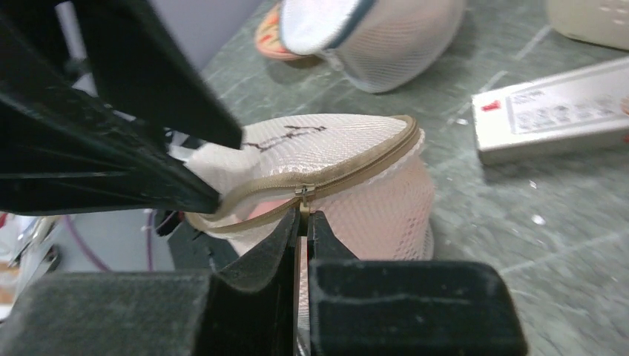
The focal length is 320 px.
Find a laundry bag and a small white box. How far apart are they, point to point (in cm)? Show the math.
Laundry bag: pixel (380, 38), depth: about 30.3 cm
Small white box: pixel (558, 114), depth: about 23.4 cm
Difference across the image: about 14.5 cm
Depth difference = 30.3 - 23.4 = 6.9 cm
Straight-line distance = sqrt(difference across the image^2 + depth difference^2) = sqrt(14.5^2 + 6.9^2) = 16.1 cm
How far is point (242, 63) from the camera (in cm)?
58.6
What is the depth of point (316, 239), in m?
0.103
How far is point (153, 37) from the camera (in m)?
0.131
